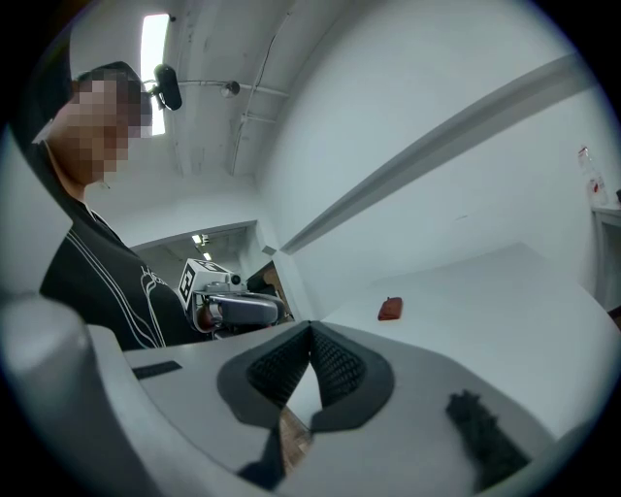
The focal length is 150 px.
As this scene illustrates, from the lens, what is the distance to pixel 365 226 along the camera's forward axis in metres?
1.164

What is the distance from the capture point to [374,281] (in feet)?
3.599

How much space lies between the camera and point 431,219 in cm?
75.8

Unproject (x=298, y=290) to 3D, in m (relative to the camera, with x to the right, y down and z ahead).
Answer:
(-0.206, 0.691, 2.245)

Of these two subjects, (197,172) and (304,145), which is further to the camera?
(197,172)

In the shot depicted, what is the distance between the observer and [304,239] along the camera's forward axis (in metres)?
1.928

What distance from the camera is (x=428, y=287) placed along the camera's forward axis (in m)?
0.578

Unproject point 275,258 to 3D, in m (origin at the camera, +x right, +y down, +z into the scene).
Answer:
(-0.614, 0.200, 2.423)

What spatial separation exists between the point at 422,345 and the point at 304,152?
1585 millimetres

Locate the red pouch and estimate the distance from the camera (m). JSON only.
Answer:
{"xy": [391, 309], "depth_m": 0.517}

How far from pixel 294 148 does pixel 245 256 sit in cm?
415.0

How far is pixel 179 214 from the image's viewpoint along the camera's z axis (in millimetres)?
1718

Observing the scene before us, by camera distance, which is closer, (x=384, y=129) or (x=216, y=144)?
(x=384, y=129)

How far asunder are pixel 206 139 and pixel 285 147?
4.125 feet

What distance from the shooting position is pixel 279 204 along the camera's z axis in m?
1.916

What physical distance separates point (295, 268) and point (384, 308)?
186.4 cm

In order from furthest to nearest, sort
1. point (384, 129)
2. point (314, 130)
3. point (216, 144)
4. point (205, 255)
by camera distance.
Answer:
point (205, 255) → point (216, 144) → point (314, 130) → point (384, 129)

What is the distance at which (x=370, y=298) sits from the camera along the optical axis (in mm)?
797
